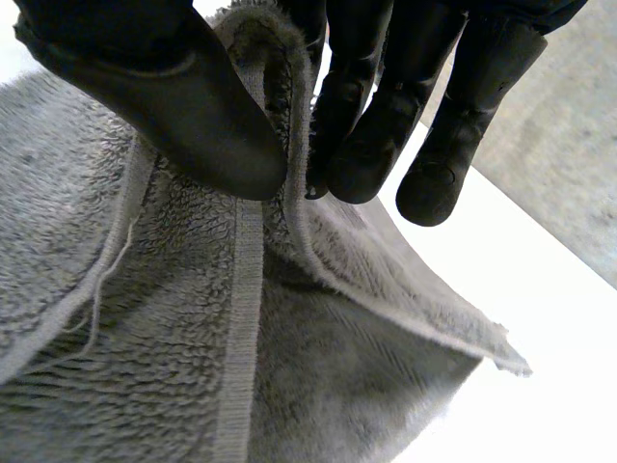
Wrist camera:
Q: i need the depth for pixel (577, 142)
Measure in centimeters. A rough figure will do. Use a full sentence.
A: The range from the camera to pixel (577, 142) is 61 centimeters.
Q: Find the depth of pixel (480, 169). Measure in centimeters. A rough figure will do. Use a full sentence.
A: Seen from the camera, pixel (480, 169) lies at a depth of 73 centimeters.
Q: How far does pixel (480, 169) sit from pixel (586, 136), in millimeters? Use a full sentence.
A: In the real scene, pixel (586, 136) and pixel (480, 169) are separated by 172 millimeters, point to point.
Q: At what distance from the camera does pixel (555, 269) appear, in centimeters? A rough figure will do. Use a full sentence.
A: The estimated depth of pixel (555, 269) from the camera is 55 centimeters.
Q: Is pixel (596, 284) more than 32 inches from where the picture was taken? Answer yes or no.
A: No
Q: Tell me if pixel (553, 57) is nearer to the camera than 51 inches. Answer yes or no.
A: Yes
